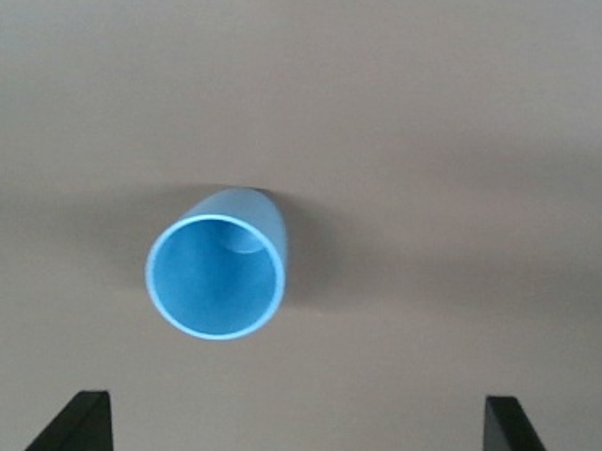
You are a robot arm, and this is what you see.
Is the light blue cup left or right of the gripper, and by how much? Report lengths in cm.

Left 7.7 cm.

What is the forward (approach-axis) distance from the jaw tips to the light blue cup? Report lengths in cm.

27.5 cm.

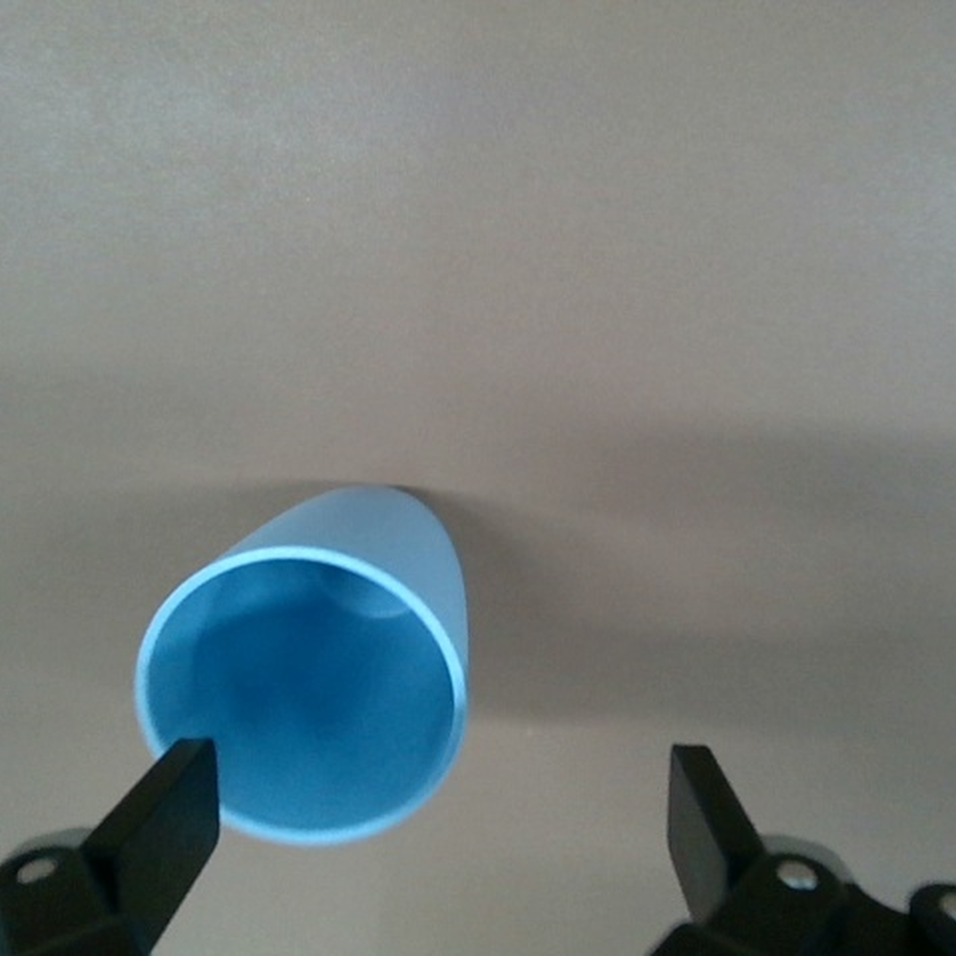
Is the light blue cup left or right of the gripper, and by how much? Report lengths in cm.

Left 5.2 cm.

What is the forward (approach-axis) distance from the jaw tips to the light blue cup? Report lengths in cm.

9.4 cm.

